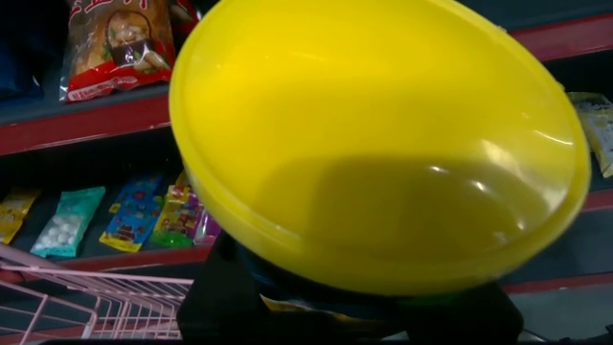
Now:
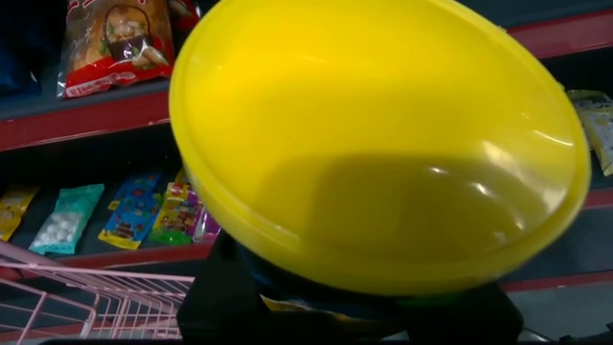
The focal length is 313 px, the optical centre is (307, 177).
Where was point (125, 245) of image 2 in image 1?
[126, 248]
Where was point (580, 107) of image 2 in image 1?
[580, 109]
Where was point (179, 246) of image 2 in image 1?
[180, 249]
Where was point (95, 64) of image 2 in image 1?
[97, 68]
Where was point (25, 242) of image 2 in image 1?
[26, 245]
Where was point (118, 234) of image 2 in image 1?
[119, 237]
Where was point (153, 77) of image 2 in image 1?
[155, 81]
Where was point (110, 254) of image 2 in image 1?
[111, 257]
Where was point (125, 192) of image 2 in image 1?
[126, 194]
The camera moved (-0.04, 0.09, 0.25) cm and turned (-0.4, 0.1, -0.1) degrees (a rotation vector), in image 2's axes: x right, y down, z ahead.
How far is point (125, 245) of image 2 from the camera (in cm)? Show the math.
Match in image 1: (126, 248)
Lens distortion: small
Corrected for the turn = (126, 248) rotated by (0.4, -0.1, 0.1) degrees = (125, 245)
Shift in x = 125 − 125 = 0 px, too small to triangulate
Depth by eye ≈ 72.2 cm
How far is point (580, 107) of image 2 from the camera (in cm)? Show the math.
Match in image 1: (580, 109)
Lens distortion: small
Corrected for the turn = (580, 109) rotated by (0.4, -0.1, 0.1) degrees = (580, 107)
Shift in x = 580 − 580 = 0 px, too small to triangulate
Depth by eye ≈ 76.4 cm
